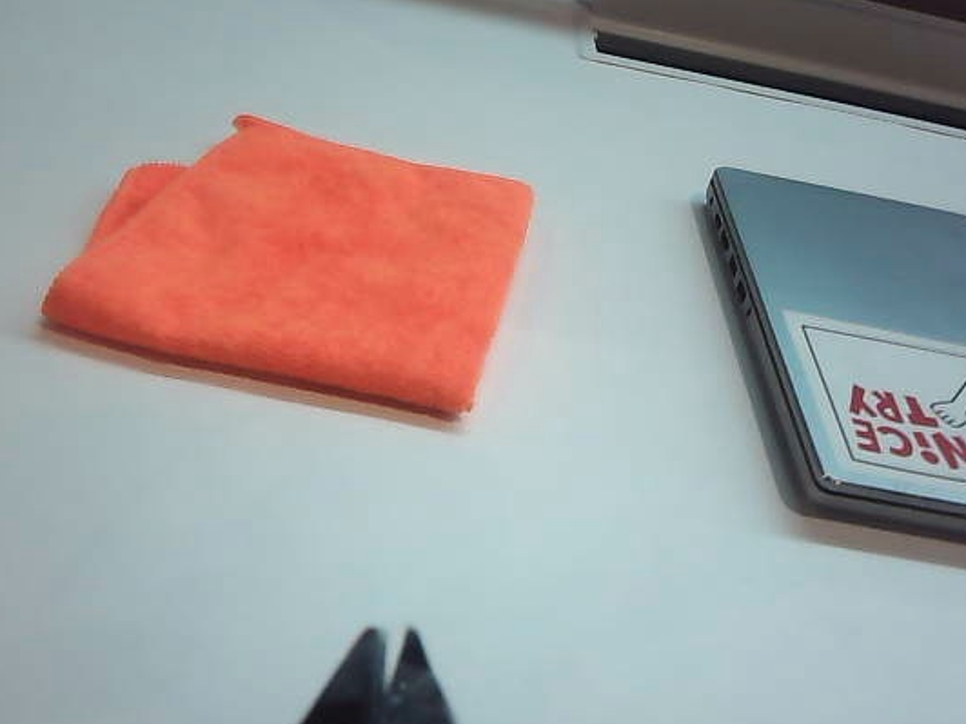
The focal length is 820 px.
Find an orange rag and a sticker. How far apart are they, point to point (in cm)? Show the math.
Orange rag: pixel (296, 256), depth ≈ 33.3 cm
Sticker: pixel (910, 403), depth ≈ 32.4 cm
Offset in the image plane ≈ 24.9 cm
Depth offset = 33.3 - 32.4 = 0.9 cm
Total distance = √(offset in the image plane² + depth offset²) = √(24.9² + 0.9²) = 24.9 cm
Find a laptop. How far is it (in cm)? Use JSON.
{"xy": [888, 313], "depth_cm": 37.2}
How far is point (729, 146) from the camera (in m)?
0.534
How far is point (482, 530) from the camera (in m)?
0.262
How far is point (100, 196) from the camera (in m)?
0.359
